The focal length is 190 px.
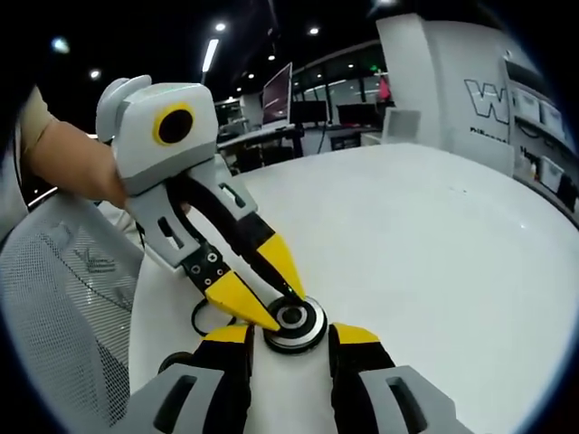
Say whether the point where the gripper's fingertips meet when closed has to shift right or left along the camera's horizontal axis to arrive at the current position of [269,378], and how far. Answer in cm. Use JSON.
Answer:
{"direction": "left", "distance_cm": 1.8}

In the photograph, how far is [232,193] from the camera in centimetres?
13.3

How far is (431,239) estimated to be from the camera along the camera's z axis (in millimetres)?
183

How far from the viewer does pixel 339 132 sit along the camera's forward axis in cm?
175.8

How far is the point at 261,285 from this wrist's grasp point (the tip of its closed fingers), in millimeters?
53

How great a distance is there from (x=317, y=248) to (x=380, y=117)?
7.470 ft

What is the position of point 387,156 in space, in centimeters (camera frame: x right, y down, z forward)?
(31.3, -23.7, 53.8)

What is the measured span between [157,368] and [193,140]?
172 millimetres

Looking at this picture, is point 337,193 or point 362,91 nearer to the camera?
point 337,193

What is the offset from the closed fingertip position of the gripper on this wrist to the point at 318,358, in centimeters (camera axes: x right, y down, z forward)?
(1.4, 2.2, -2.2)

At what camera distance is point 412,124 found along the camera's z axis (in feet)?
4.257

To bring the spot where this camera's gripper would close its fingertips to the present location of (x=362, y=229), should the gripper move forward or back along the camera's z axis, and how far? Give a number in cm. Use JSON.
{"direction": "forward", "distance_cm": 9.5}

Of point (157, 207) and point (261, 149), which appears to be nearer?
point (157, 207)

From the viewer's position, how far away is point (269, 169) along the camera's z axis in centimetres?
52.6

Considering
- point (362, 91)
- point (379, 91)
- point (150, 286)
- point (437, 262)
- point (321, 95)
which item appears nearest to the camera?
point (437, 262)

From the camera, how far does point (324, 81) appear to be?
9.714 ft

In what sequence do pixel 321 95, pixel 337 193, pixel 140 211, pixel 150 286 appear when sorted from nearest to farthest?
pixel 140 211, pixel 150 286, pixel 337 193, pixel 321 95

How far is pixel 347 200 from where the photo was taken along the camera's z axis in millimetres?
293

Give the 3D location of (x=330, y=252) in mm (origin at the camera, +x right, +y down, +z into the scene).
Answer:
(40, 24, 193)

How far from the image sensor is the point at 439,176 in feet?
1.179

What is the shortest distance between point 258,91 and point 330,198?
478.7 centimetres

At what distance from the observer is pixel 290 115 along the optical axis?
542 mm

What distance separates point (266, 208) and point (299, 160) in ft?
1.102

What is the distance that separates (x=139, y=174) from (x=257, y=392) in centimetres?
14.8

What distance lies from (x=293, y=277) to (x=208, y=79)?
4435 millimetres

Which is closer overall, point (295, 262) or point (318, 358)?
point (318, 358)

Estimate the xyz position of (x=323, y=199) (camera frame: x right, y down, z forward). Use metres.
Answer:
(0.051, -0.049, 0.305)
